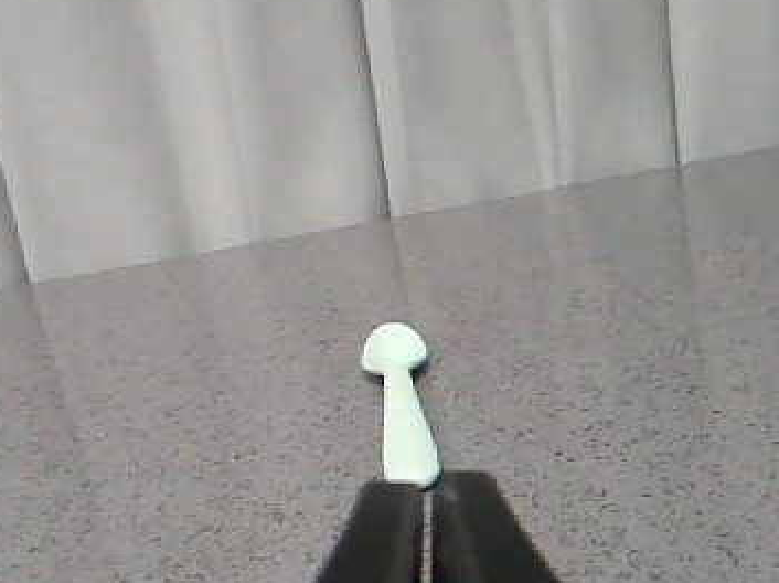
The spoon is at a depth of 52.9 cm.
The side-to-side move that centers the gripper on the spoon is 0.5 cm left.
